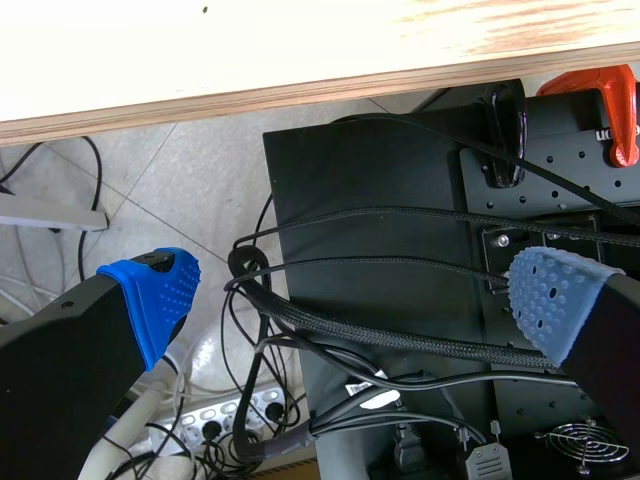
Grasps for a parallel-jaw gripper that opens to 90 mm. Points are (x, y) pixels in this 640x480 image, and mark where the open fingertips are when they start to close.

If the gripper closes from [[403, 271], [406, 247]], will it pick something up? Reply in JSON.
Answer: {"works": true}

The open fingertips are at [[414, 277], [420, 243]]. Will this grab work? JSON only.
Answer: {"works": true}

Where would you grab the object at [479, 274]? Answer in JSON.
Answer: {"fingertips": [[402, 274], [406, 243]]}

